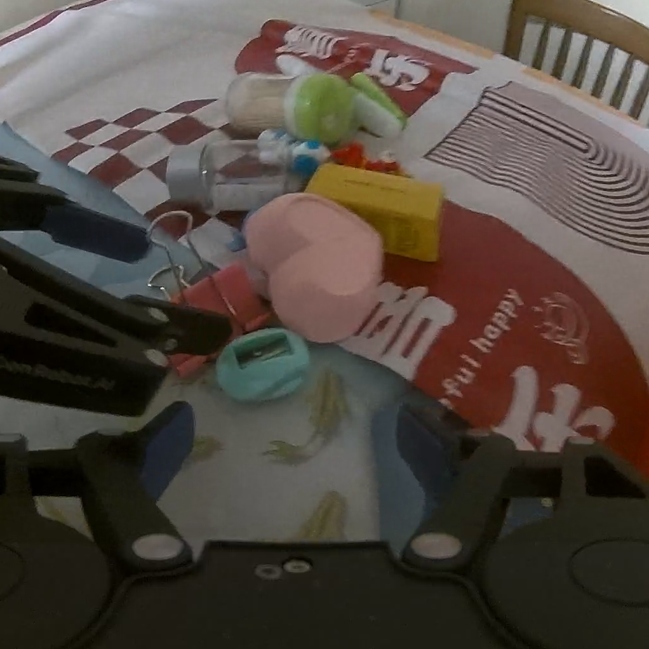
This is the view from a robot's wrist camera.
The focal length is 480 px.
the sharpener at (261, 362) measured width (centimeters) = 4.0
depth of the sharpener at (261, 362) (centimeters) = 19.4
